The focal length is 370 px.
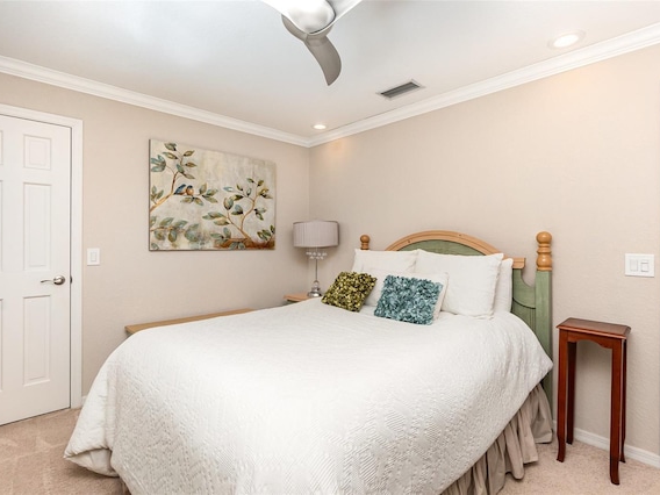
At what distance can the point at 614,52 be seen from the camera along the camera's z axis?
2.21 metres

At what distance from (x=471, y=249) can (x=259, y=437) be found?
2246mm

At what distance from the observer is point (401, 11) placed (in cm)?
195

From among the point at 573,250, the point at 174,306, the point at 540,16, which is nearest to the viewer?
the point at 540,16

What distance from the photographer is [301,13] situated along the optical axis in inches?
53.6

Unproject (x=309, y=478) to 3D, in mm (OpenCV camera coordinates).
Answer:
(-55, 640, 1029)

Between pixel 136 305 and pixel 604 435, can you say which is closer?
pixel 604 435

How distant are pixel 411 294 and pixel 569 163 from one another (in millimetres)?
1353

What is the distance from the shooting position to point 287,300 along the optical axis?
413 centimetres

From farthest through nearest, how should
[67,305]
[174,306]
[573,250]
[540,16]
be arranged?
[174,306] → [67,305] → [573,250] → [540,16]

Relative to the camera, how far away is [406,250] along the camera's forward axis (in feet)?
10.8

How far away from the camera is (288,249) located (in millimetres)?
4258

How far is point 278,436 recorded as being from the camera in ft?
3.64

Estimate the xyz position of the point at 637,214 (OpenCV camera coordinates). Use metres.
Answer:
(1.81, -0.19, 2.14)

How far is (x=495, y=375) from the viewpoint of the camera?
1849mm

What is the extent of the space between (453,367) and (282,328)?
0.99m

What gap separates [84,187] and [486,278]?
3.03m

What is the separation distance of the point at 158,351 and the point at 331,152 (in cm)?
293

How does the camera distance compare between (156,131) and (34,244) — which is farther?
(156,131)

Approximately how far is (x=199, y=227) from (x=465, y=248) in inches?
93.5

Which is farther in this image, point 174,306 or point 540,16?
point 174,306

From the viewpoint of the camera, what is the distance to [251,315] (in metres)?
2.50

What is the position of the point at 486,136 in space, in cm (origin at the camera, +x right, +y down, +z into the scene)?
(121, -85, 283)
